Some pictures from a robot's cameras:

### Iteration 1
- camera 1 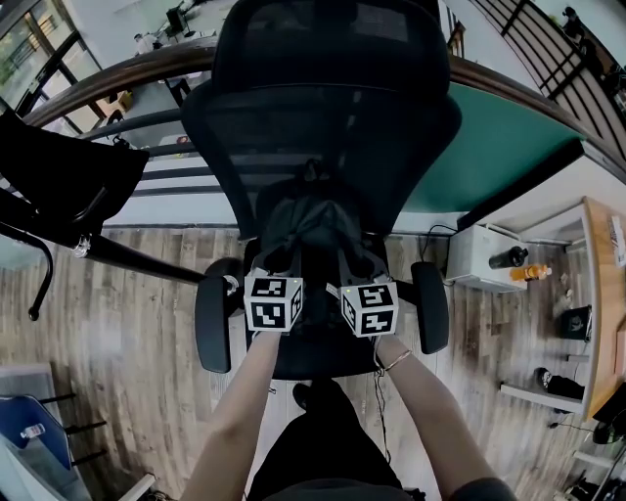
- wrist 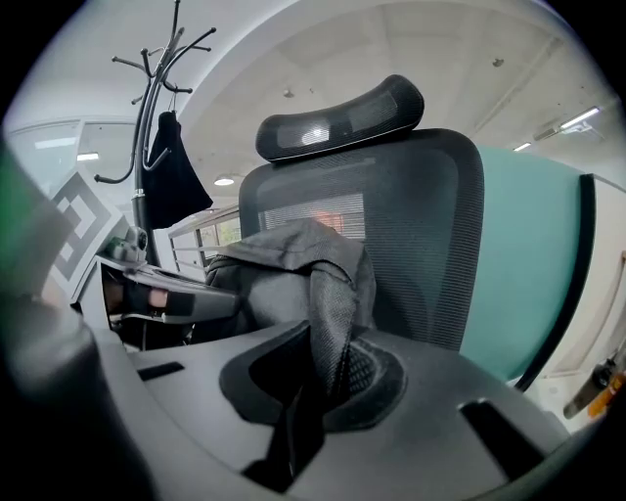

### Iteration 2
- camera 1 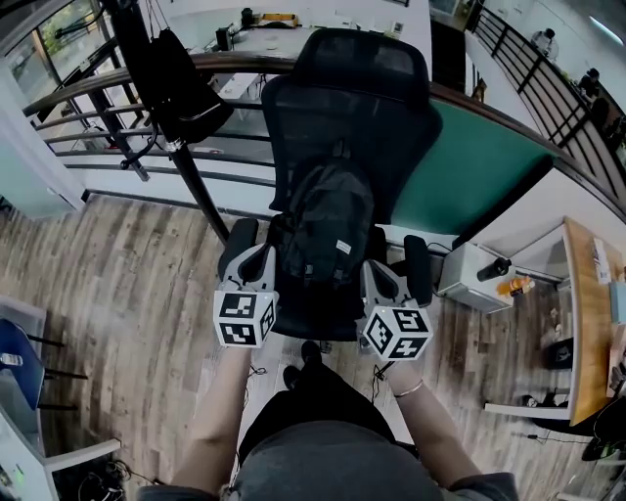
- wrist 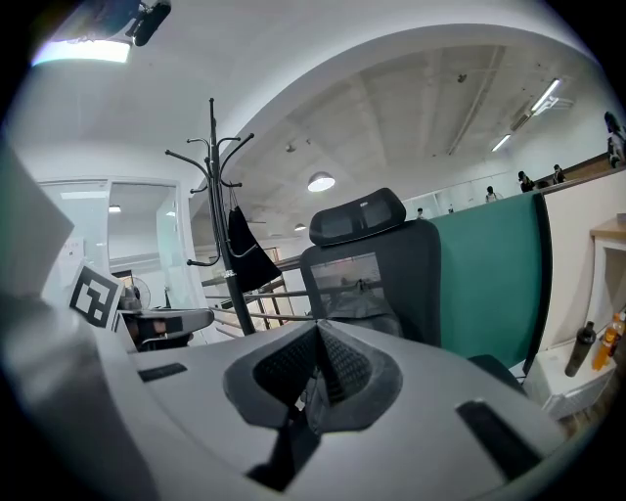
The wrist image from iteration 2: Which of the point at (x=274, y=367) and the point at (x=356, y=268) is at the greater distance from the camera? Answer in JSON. {"estimate": "point at (x=356, y=268)"}
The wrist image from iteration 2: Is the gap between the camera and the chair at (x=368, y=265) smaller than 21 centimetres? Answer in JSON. {"estimate": false}
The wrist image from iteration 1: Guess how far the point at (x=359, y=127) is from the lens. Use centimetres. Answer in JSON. {"estimate_cm": 23.7}
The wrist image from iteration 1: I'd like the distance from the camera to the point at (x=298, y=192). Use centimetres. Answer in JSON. {"estimate_cm": 30.1}
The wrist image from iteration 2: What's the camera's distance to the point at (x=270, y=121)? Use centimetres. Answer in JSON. {"estimate_cm": 96.6}
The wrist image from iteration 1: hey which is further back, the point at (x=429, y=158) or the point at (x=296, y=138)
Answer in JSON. {"estimate": "point at (x=296, y=138)"}
